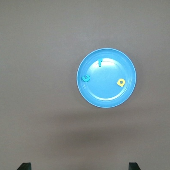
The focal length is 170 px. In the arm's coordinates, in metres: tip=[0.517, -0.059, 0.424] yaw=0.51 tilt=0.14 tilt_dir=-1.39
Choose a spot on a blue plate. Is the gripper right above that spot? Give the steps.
Blue plate: pixel (105, 91)
Spot straight below the gripper: (93, 95)
Gap right in the image: about 0.042 m
Gap up in the image: about 0.013 m
Image right, in the arm's axes = (cos(yaw), sin(yaw)) = (cos(0.51), sin(0.51)) = (0.873, 0.488)
Image up, in the arm's axes = (-sin(yaw), cos(yaw)) = (-0.488, 0.873)
Move = gap right * image right + gap up * image up = 0.042 * (0.873, 0.488) + 0.013 * (-0.488, 0.873) = (0.030, 0.032) m
New position = tip + move = (0.517, -0.059) + (0.030, 0.032) = (0.547, -0.027) m
Distance to move = sqrt(0.030^2 + 0.032^2) = 0.044 m
Lined up (within 0.02 m)? 0.044 >= 0.02, so no
